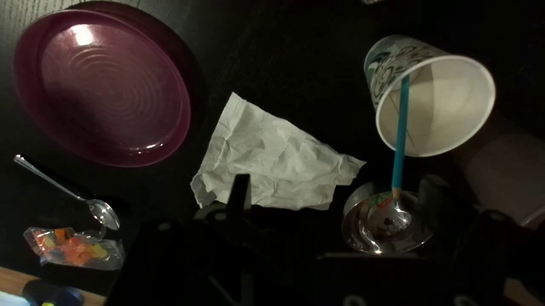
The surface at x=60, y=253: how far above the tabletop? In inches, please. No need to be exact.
1 inch
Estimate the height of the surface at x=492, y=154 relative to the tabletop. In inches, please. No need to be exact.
4 inches
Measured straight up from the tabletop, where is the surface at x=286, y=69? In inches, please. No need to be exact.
0 inches
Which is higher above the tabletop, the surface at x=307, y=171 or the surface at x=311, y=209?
the surface at x=307, y=171
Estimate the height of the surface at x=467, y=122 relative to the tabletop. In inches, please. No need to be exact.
4 inches
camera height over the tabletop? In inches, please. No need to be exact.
13 inches
